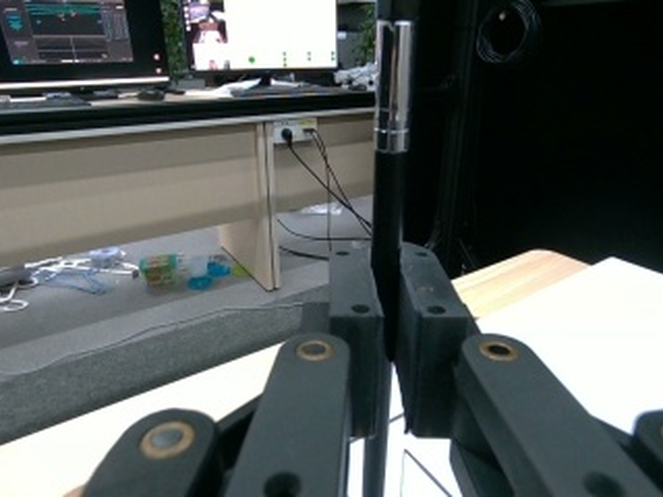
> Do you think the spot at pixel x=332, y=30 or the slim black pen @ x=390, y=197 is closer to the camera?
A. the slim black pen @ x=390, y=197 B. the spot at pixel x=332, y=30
A. the slim black pen @ x=390, y=197
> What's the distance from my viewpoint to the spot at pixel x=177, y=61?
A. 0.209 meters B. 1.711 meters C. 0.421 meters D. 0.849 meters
B. 1.711 meters
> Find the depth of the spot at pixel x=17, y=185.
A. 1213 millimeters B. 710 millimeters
A. 1213 millimeters
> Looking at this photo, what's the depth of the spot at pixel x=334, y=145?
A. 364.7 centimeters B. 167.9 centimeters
B. 167.9 centimeters
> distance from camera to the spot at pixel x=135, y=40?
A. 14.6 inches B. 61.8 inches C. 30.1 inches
B. 61.8 inches
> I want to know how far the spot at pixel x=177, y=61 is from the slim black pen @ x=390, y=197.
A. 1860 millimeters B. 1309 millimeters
A. 1860 millimeters
